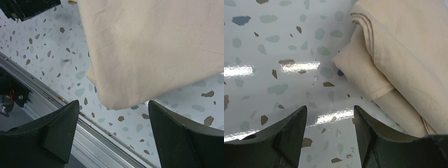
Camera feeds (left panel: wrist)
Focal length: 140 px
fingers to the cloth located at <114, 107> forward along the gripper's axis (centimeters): 3.1
